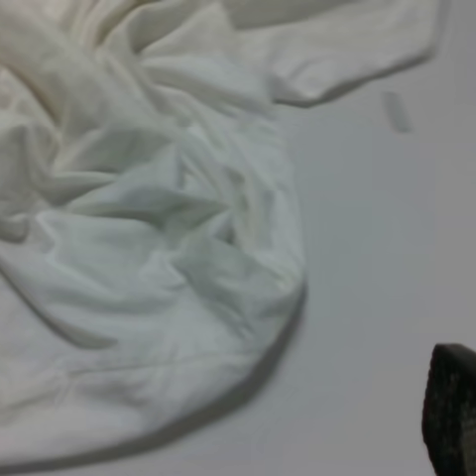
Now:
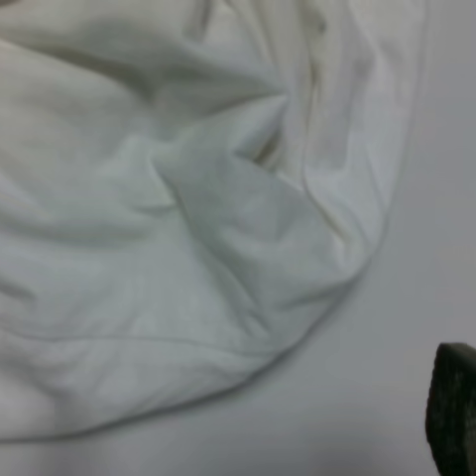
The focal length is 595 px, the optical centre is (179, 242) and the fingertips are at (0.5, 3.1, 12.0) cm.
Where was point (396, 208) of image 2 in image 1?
[306, 260]
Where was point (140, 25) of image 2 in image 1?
[152, 189]
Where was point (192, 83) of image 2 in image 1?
[182, 213]
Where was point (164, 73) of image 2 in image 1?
[167, 212]
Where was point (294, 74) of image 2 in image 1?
[232, 200]
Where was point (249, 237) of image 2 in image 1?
[232, 279]
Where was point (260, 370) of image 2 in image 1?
[258, 365]
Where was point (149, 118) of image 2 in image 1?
[163, 238]
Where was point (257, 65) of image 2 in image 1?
[213, 197]
